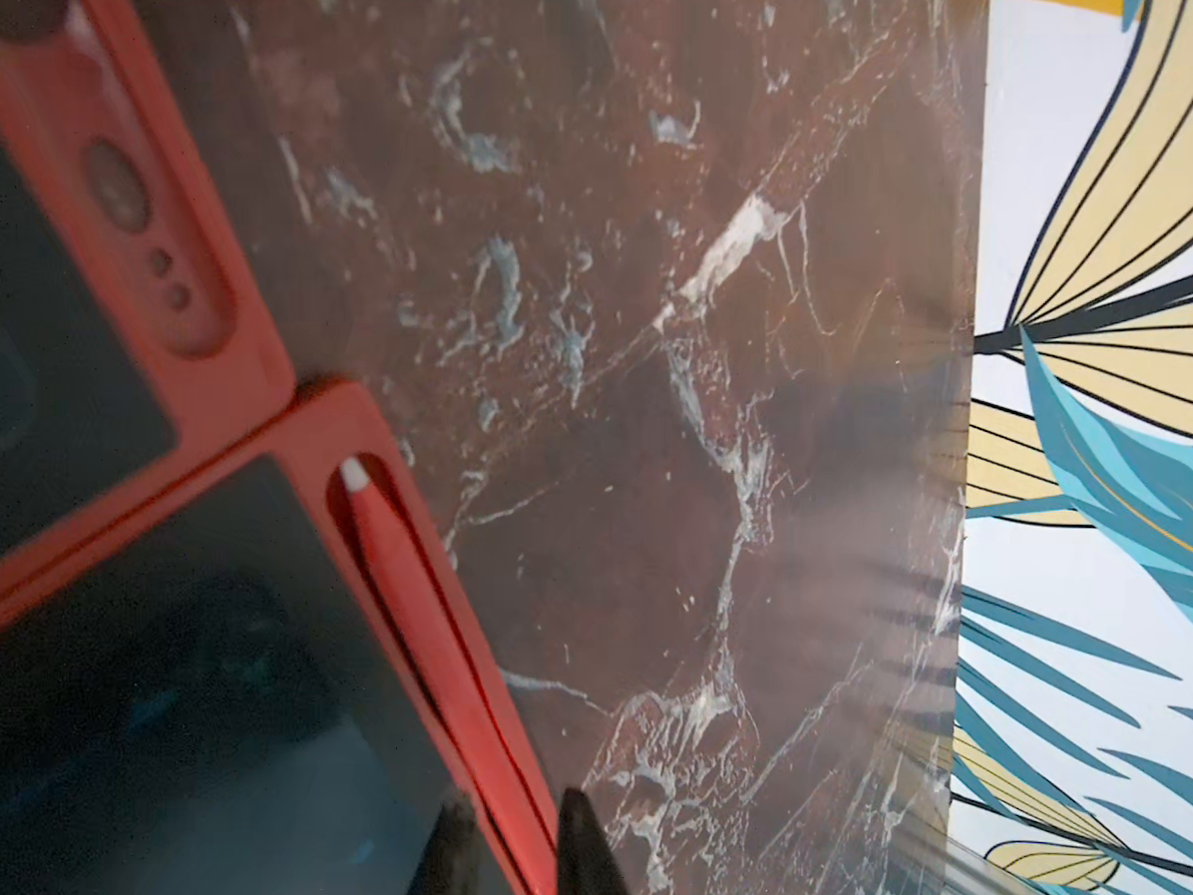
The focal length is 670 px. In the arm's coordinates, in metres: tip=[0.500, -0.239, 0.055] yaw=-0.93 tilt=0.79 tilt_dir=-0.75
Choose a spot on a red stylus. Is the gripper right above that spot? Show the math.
Red stylus: pixel (414, 598)
Spot straight below the gripper: (410, 723)
Error right in the image ≈ 0.003 m
Error up in the image ≈ 0.020 m
Image right, in the arm's axes = (cos(yaw), sin(yaw)) = (cos(-0.93), sin(-0.93)) = (0.598, -0.802)
Image up, in the arm's axes = (-sin(yaw), cos(yaw)) = (0.802, 0.598)
Move = error right × image right + error up × image up = 0.003 × (0.598, -0.802) + 0.020 × (0.802, 0.598) = (0.018, 0.010) m
Target = tip + move = (0.500, -0.239) + (0.018, 0.010) = (0.518, -0.229) m
Distance to move = √(0.018² + 0.010²) = 0.021 m
Lined up (within 0.02 m)? 0.021 ≥ 0.02, so no
